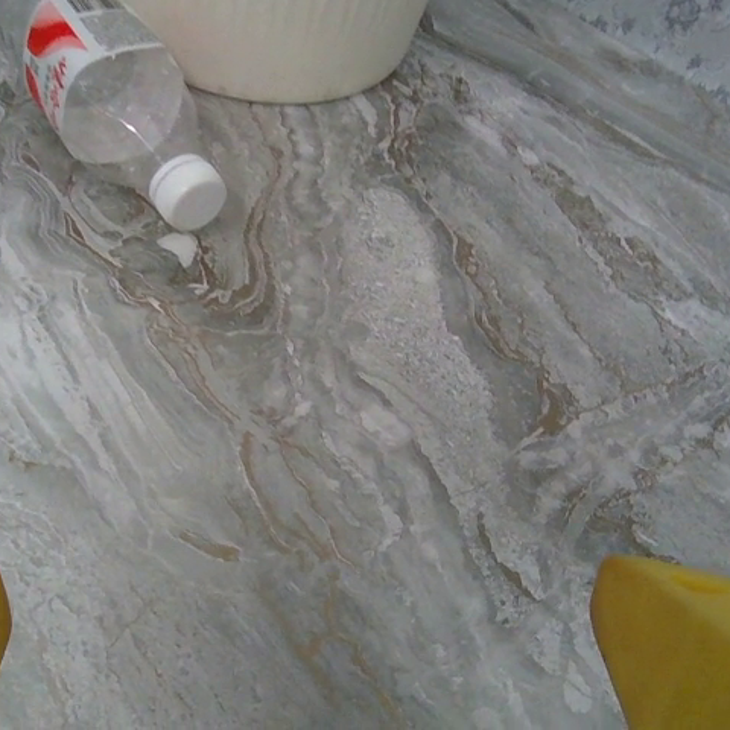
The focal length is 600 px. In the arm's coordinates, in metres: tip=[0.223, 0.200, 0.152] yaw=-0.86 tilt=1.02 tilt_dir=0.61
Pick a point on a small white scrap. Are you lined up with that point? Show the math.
Small white scrap: at (177, 248)
Where the gripper would land if it went straight down: (241, 675)
Offset right in the picture ≈ -0.040 m
Offset up in the picture ≈ 0.188 m
Picture right, in the arm's axes = (cos(yaw), sin(yaw)) = (cos(-0.86), sin(-0.86)) = (0.652, -0.758)
Picture up, in the arm's axes = (-sin(yaw), cos(yaw)) = (0.758, 0.652)
Move = offset right · picture right + offset up · picture up = -0.040 · (0.652, -0.758) + 0.188 · (0.758, 0.652) = (0.116, 0.153) m
Target = tip + move = (0.223, 0.200) + (0.116, 0.153) = (0.339, 0.353) m
Distance to move = √(0.116² + 0.153²) = 0.192 m
Lined up (within 0.02 m)? 0.192 ≥ 0.02, so no
